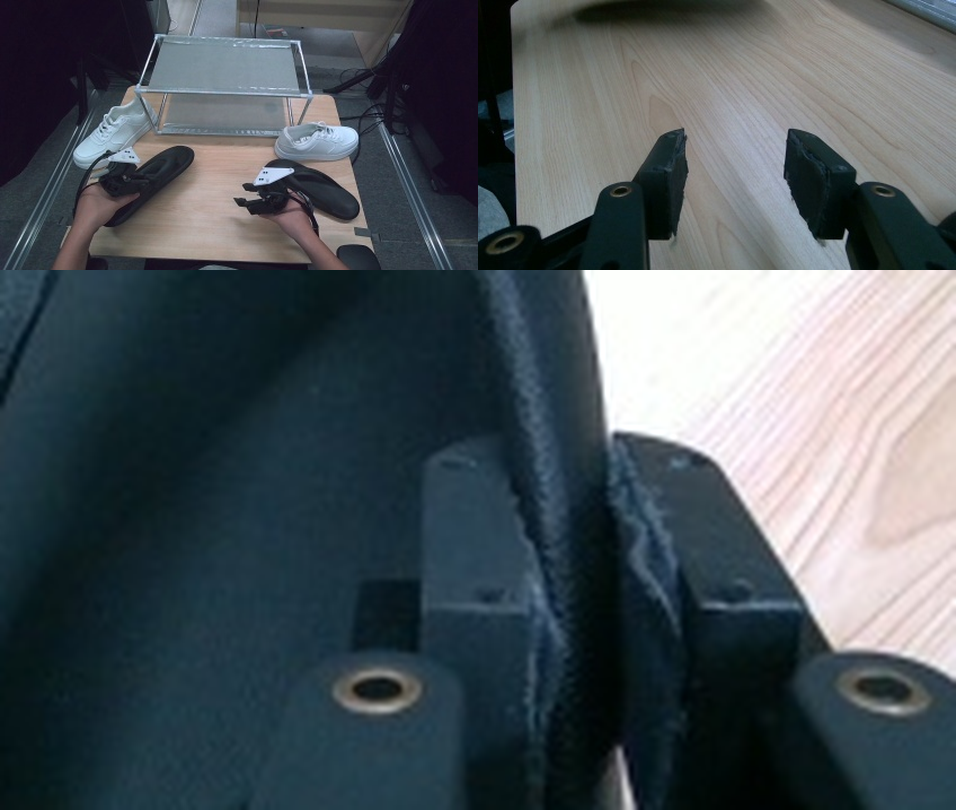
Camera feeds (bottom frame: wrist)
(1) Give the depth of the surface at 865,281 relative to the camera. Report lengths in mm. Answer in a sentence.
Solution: The range from the camera to the surface at 865,281 is 237 millimetres.
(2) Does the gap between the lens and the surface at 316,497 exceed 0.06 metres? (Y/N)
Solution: Y
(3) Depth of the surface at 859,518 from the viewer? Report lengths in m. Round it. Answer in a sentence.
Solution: In camera coordinates, the surface at 859,518 has a depth of 0.22 metres.
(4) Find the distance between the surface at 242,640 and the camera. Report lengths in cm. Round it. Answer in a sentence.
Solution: The surface at 242,640 lies at roughly 13 centimetres from the camera.
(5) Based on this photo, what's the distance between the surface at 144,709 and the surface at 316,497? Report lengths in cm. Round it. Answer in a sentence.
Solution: Going straight from the surface at 144,709 to the surface at 316,497 covers 3 centimetres.
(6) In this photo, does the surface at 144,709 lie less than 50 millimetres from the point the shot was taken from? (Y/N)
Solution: N
